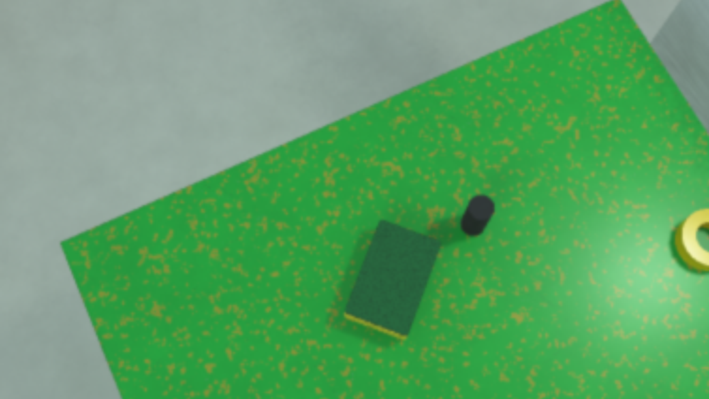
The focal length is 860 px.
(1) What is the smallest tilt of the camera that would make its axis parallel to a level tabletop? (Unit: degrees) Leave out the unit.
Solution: 72
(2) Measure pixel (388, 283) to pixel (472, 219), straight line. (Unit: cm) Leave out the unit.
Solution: 10.0
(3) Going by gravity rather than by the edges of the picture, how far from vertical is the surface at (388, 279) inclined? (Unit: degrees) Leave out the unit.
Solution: 90
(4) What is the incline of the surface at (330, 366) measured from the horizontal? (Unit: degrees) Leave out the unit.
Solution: 0
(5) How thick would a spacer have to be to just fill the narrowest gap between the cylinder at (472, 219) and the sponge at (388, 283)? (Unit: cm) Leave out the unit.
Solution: 3.1
